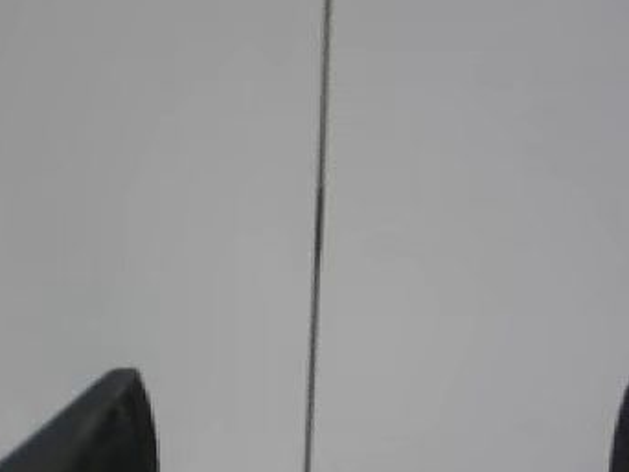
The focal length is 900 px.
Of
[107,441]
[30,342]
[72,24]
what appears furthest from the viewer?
[30,342]

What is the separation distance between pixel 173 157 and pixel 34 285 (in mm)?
128

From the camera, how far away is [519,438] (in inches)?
20.99

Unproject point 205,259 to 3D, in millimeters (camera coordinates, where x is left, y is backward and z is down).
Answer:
(63, -535, 14)

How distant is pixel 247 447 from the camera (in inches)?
22.71

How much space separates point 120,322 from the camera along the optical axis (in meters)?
0.562

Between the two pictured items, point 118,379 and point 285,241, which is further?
point 285,241

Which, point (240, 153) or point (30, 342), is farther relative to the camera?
point (30, 342)

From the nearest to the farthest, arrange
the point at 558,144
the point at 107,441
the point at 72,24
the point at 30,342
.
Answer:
1. the point at 107,441
2. the point at 558,144
3. the point at 72,24
4. the point at 30,342

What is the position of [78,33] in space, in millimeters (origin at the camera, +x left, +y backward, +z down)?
(125, -501, -108)

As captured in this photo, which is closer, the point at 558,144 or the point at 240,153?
the point at 558,144

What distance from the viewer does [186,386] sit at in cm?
57.0

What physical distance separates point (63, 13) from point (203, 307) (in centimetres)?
18.0

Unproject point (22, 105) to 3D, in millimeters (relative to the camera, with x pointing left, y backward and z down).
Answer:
(161, -523, -72)

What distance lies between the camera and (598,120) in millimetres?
457

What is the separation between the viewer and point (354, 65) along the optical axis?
0.474 meters

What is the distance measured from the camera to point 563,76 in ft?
1.485

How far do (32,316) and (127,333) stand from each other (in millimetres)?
61

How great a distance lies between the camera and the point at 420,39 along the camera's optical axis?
46.2 centimetres

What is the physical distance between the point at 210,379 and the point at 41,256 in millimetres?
124

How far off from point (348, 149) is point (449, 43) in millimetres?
79

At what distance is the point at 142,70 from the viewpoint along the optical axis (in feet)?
1.643

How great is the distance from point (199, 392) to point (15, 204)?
15.5cm
